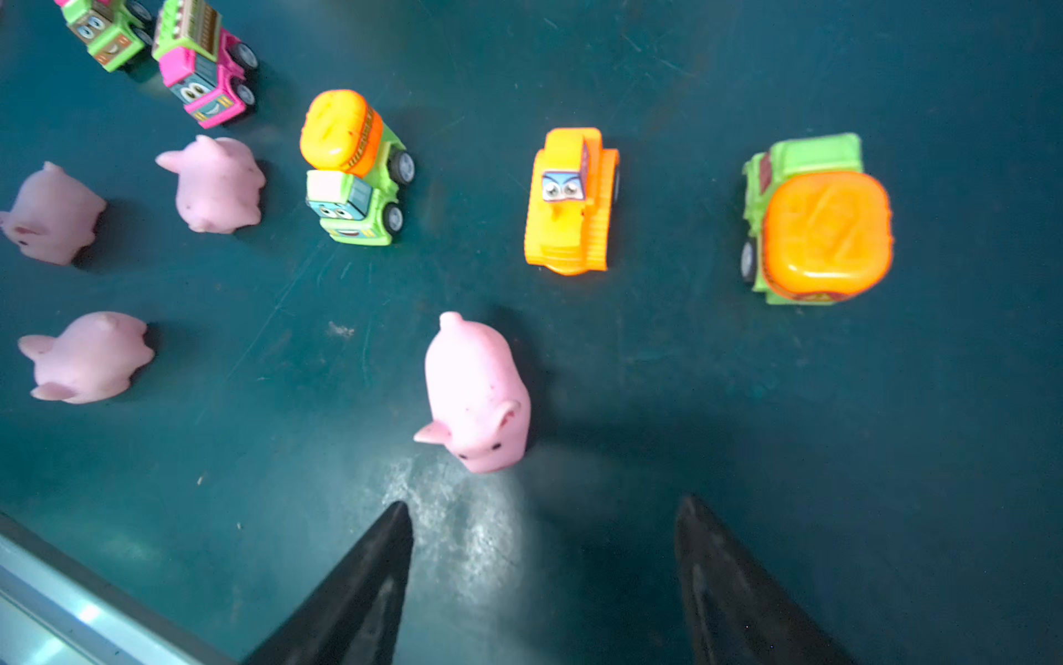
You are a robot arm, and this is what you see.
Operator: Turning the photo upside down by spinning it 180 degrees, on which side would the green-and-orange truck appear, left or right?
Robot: left
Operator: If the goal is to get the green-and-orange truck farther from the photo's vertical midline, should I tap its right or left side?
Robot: left
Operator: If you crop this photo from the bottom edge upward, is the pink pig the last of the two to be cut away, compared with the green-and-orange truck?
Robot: no
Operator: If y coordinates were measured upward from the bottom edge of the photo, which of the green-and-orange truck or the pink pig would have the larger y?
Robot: the green-and-orange truck
